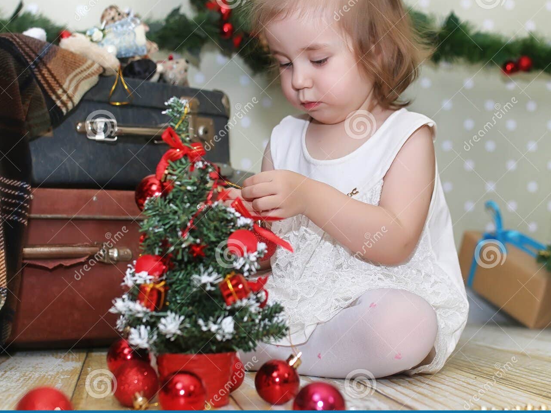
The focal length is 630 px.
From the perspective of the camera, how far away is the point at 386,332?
91 centimetres

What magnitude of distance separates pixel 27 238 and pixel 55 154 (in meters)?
0.16

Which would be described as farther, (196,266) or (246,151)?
(246,151)

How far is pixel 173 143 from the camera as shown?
2.46ft

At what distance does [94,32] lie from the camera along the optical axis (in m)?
1.39

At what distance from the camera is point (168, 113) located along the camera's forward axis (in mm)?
766

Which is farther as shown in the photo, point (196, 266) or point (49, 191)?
point (49, 191)

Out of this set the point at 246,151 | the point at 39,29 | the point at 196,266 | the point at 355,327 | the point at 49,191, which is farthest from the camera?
the point at 246,151

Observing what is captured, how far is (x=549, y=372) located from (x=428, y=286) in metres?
0.24

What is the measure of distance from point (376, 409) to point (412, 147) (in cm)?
48

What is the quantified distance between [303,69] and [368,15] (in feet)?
0.52

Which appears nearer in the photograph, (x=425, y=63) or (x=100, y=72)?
(x=100, y=72)

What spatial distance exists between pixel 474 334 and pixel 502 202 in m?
0.58

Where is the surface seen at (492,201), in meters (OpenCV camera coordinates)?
(0.68, -0.01, 1.95)

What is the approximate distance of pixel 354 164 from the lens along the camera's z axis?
1096mm

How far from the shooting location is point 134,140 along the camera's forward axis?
1252 millimetres

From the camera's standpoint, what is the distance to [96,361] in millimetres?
1098

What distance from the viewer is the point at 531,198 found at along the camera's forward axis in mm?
2007

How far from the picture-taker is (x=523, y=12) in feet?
6.53

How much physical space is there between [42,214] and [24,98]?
0.21 metres

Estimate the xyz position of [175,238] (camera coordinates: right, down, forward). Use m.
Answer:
(-0.11, 0.04, 0.73)

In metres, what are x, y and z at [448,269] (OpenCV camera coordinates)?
(0.30, 0.11, 1.10)

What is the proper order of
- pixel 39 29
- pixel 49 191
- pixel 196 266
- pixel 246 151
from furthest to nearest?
pixel 246 151, pixel 39 29, pixel 49 191, pixel 196 266
